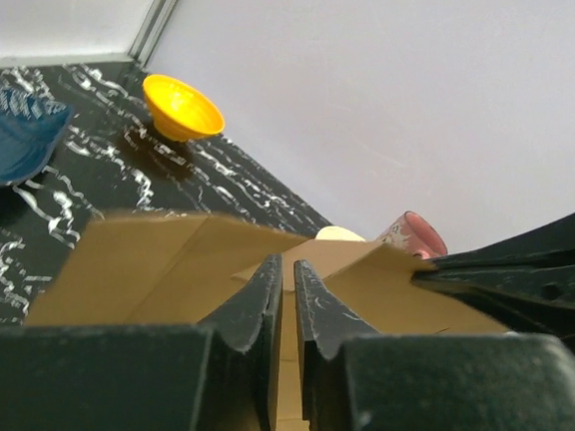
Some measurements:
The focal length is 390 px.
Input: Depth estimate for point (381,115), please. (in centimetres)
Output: 66.9 cm.
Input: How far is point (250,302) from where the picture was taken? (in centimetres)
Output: 9.7 cm.
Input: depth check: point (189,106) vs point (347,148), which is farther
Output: Point (347,148).
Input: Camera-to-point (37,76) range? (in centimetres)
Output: 48.7 cm.
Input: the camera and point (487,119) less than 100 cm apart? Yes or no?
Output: Yes.
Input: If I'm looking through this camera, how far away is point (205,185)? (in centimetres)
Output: 54.4 cm.
